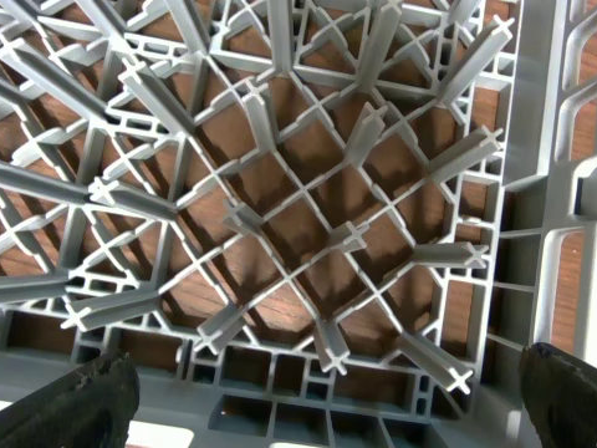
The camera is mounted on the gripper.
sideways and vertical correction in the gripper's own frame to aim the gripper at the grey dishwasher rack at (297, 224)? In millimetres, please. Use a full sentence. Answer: It's 17mm to the left and 43mm down in the gripper's frame.
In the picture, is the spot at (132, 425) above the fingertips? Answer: No.
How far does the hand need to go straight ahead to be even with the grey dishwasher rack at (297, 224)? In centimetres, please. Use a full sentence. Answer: Only counting the approach direction, the grey dishwasher rack at (297, 224) is forward of the fingertip plane by 16.5cm.
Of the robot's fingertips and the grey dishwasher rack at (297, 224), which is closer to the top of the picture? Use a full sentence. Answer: The grey dishwasher rack at (297, 224) is nearer the top of the picture than the robot's fingertips.
